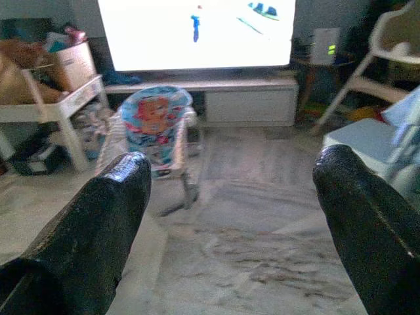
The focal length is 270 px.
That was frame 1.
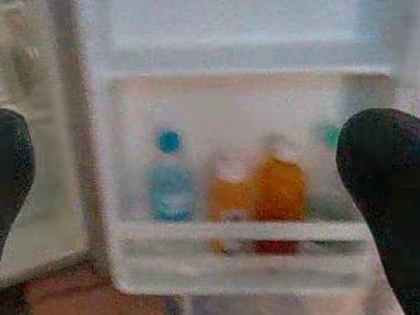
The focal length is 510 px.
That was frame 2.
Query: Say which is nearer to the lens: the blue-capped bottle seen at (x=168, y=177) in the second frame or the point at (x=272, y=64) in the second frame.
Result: The point at (x=272, y=64) in the second frame sits closer.
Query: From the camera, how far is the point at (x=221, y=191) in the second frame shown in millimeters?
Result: About 657 mm.
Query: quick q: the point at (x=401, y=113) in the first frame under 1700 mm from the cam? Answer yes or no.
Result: yes
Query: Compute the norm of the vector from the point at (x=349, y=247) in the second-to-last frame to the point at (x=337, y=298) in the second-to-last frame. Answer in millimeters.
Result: Looks like 976 mm.
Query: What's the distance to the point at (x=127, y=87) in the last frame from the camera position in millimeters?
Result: Estimated at 585 mm.
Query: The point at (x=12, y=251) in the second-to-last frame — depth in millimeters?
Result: It's about 1063 mm away.
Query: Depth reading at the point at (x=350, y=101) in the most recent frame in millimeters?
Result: About 614 mm from the camera.
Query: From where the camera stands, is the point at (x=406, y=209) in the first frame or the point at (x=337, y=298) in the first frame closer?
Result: The point at (x=406, y=209) in the first frame is nearer the lens.
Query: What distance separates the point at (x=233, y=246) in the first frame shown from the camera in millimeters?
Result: Close to 1031 mm.
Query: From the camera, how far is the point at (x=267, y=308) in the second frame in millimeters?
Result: The point at (x=267, y=308) in the second frame sits about 1060 mm away.
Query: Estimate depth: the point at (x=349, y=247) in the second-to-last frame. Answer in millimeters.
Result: It's 79 mm away.
